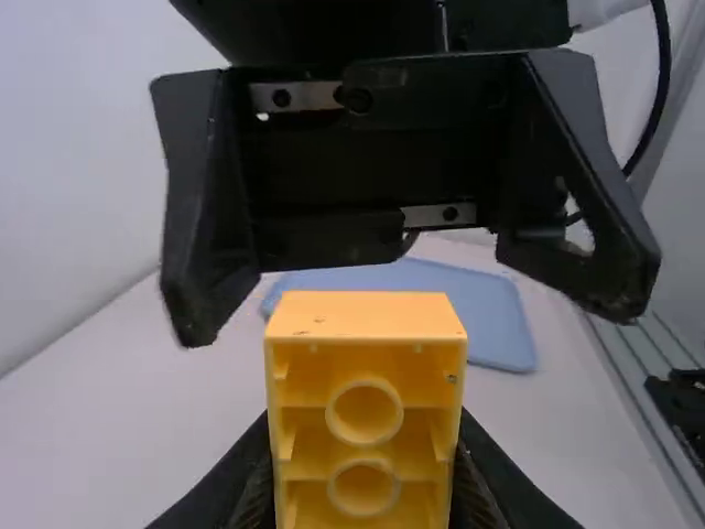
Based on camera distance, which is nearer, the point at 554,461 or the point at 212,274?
the point at 212,274

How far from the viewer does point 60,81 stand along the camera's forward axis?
0.46 m

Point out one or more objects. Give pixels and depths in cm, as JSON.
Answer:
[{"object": "yellow block", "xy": [367, 315], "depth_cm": 8.1}]

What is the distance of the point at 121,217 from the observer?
23.33 inches

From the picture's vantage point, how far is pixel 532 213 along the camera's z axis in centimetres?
13.0

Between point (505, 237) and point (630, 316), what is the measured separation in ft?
0.22

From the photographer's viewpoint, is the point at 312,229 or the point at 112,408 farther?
the point at 112,408

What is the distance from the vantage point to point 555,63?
0.386 feet

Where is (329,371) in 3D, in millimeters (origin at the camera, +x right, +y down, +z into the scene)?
(-5, 17, 73)

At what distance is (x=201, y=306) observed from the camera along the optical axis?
78mm

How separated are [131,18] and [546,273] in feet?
2.07

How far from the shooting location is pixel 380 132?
0.14 metres

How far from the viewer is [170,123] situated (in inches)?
3.95

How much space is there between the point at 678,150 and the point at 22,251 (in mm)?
976

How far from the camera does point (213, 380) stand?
1.549 feet

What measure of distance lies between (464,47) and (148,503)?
0.39 metres

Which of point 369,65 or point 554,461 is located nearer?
point 369,65

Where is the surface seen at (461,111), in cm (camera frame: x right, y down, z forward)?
(3.0, -4.8, 13.2)
